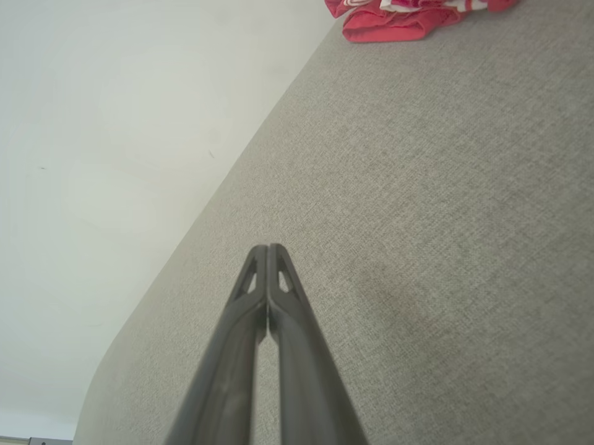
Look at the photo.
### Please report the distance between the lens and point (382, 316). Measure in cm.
Approximately 15 cm.

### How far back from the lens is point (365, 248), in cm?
18 cm from the camera.

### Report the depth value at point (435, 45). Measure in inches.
9 in, roughly.

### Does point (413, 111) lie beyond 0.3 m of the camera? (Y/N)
N

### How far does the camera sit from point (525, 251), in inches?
It's 5 in away.

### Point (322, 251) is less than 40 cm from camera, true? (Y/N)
Y

